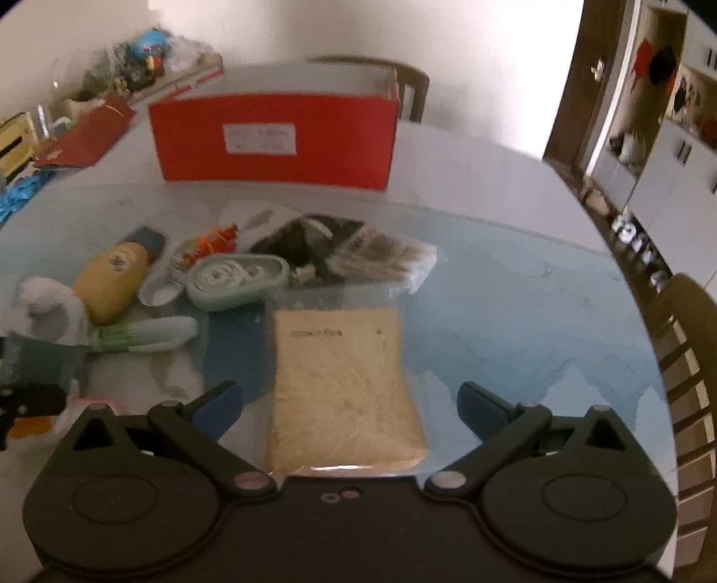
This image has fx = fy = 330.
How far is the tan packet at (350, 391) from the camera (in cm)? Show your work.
Physical size ~ 7.2 cm
Endpoints: (273, 393), (409, 391)
Apparent size = sqrt((409 - 273)**2 + (393 - 391)**2) = 136 px
Distance = focal length * physical size / apparent size = 330 * 7.2 / 136 = 17.5 cm
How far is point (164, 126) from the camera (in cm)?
29.6
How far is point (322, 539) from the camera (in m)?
0.042
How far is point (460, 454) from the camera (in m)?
0.174
